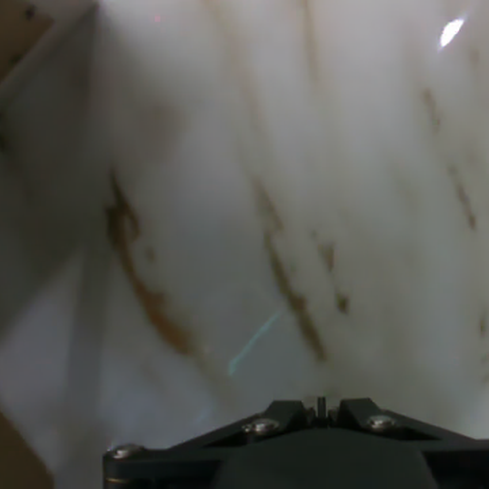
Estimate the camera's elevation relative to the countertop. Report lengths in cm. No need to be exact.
33

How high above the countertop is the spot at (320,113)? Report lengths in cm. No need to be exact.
0

